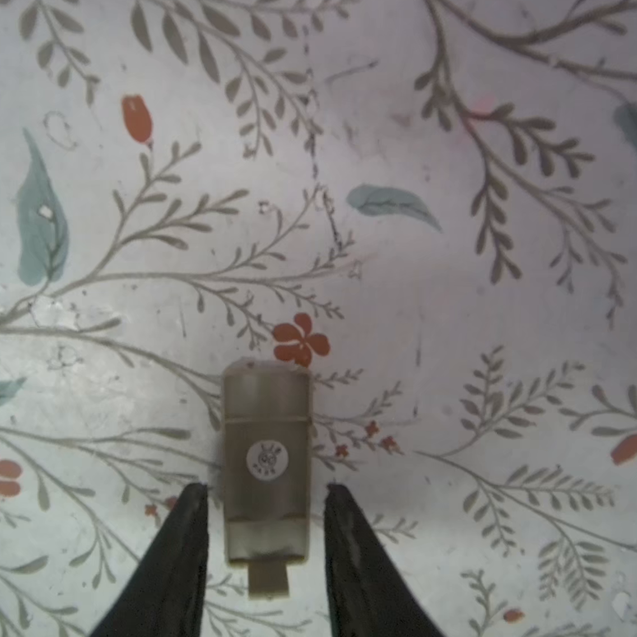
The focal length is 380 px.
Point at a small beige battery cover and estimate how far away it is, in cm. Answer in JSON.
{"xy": [264, 388], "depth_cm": 9.5}
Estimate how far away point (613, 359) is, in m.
0.10
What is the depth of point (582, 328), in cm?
10.1
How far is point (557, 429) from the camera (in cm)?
10.7
